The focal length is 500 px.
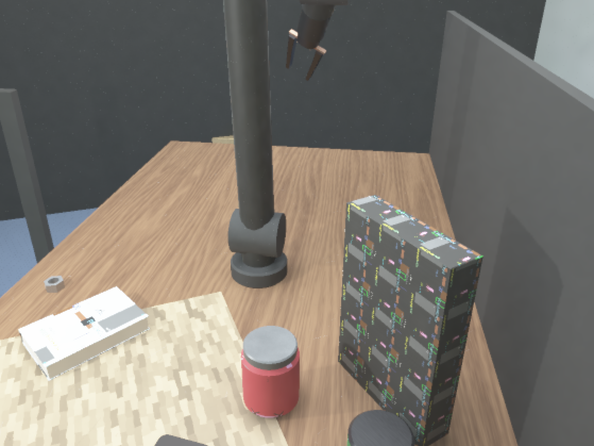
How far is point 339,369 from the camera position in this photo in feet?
2.634

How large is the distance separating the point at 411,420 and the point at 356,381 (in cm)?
12.2

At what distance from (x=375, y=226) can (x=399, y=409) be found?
25.9cm

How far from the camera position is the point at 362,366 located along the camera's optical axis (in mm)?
753

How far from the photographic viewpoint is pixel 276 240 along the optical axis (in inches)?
37.28

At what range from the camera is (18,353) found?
2.711 ft

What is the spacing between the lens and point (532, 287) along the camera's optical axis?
25.84 inches

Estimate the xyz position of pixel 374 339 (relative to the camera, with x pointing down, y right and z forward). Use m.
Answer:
(0.161, 0.108, 0.707)

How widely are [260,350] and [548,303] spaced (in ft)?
1.200

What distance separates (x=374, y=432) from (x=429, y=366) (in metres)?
0.121

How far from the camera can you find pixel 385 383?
28.03 inches

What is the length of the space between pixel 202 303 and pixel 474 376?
48.5cm

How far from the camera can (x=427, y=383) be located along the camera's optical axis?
628mm

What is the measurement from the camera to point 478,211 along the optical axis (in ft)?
3.149

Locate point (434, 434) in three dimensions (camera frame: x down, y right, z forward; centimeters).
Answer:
(27.9, 18.1, 67.8)

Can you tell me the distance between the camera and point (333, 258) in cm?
109.0

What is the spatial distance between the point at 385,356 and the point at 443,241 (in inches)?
7.72

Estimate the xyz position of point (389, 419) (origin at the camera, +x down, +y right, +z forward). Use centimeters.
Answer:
(25.9, 12.2, 67.7)
